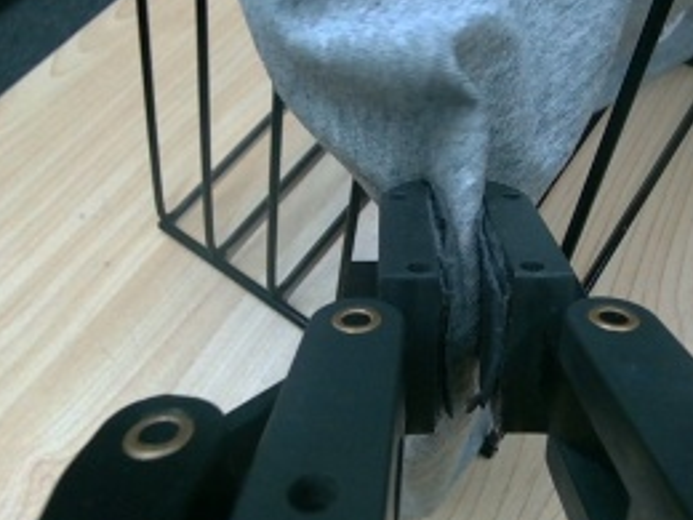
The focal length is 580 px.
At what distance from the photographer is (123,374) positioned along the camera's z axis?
0.225 m

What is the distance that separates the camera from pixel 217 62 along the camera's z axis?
0.976ft

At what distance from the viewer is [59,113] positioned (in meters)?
0.300

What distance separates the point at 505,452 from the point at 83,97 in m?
0.261

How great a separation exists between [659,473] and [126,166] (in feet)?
0.872

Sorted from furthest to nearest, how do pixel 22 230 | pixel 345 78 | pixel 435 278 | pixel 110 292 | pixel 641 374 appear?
pixel 22 230 > pixel 110 292 > pixel 345 78 > pixel 435 278 > pixel 641 374

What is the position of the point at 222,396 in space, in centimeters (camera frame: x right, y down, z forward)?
(-4.3, 4.8, 21.3)

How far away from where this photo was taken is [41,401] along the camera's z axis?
0.227 meters

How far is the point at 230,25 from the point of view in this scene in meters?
0.309

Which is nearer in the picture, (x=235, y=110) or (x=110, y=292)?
(x=110, y=292)

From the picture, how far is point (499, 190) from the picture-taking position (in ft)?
0.374

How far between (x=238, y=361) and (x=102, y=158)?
0.420 feet

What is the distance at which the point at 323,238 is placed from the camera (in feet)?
0.759

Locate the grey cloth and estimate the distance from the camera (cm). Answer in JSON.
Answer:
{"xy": [443, 41], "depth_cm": 11.7}

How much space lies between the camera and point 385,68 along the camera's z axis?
0.400ft

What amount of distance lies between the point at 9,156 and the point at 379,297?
0.889 feet

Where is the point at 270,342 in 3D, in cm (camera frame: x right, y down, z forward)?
(-2.7, 3.0, 21.9)

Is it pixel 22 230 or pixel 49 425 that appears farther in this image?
pixel 22 230
